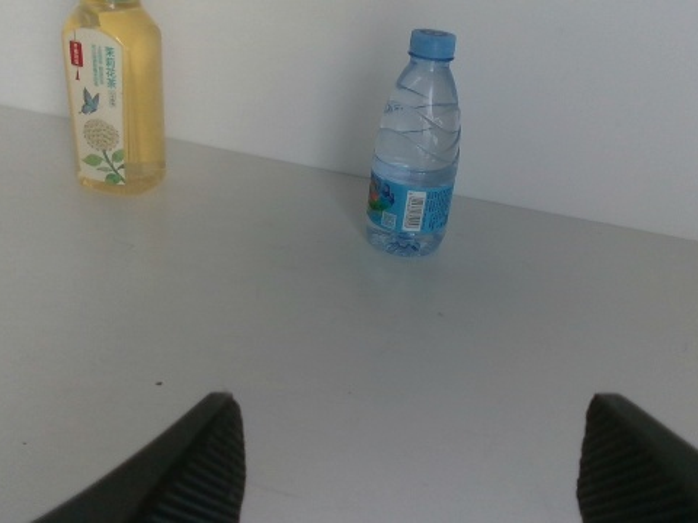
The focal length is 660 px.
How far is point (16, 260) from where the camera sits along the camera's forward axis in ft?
1.50

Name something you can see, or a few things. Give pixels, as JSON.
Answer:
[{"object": "water bottle", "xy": [416, 146]}]

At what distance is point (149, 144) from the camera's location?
0.56m

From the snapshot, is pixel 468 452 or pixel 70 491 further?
pixel 468 452

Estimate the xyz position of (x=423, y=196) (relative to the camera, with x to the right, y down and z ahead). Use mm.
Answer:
(56, -49, 491)

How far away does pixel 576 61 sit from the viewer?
558 mm

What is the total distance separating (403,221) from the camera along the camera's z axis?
1.643 feet

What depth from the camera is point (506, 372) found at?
1.325 ft

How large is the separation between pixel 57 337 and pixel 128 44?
242 mm

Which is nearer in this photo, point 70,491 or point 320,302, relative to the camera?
point 70,491

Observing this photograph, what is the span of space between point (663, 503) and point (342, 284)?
0.40 metres

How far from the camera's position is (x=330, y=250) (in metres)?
0.52

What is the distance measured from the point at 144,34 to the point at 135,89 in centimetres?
4.3

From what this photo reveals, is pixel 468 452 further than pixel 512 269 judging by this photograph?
No

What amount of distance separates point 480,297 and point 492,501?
196 mm

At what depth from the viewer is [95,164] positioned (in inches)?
21.81

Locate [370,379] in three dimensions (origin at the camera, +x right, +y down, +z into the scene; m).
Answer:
(0.012, 0.069, 0.382)

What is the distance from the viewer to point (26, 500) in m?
0.28
